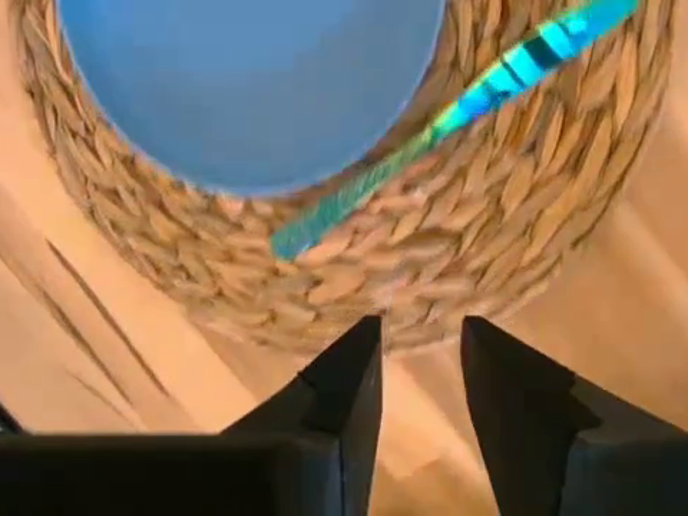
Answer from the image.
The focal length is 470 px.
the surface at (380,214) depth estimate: 26.4cm
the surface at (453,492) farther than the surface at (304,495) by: 27.5cm
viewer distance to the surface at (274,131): 25.5cm
